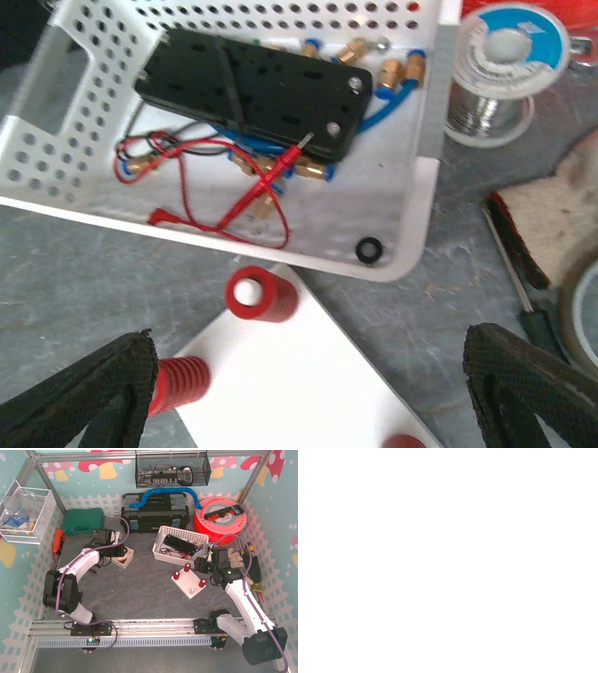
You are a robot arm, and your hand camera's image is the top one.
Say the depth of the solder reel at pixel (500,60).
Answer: about 20.6 cm
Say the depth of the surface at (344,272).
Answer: about 17.2 cm
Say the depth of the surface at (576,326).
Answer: about 19.6 cm
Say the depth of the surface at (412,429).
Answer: about 20.6 cm
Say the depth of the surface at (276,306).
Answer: about 20.3 cm
